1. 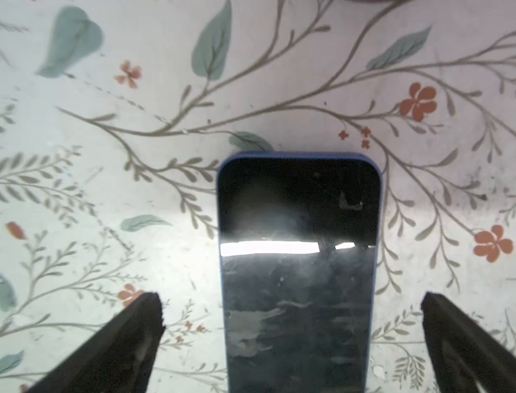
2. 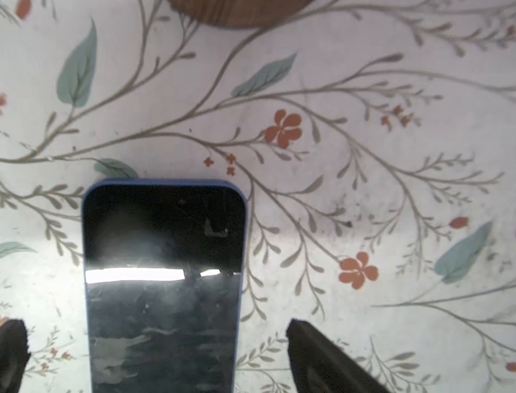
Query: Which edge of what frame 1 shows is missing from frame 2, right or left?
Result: left
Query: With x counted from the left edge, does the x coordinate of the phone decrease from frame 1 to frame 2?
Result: yes
